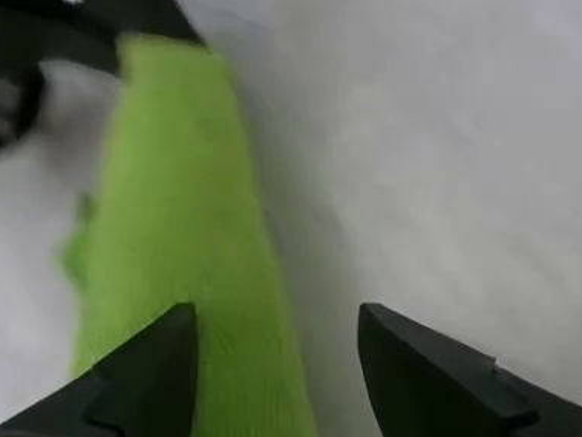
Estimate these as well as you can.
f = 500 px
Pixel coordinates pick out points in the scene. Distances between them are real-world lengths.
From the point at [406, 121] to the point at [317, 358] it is 8 cm.
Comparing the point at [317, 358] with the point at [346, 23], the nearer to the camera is the point at [317, 358].
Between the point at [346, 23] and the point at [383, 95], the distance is 3 cm.
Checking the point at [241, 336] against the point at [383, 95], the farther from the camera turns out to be the point at [383, 95].
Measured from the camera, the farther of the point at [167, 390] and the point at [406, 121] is the point at [406, 121].
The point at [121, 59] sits 18 cm from the camera.
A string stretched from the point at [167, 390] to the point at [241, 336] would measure 5 cm.
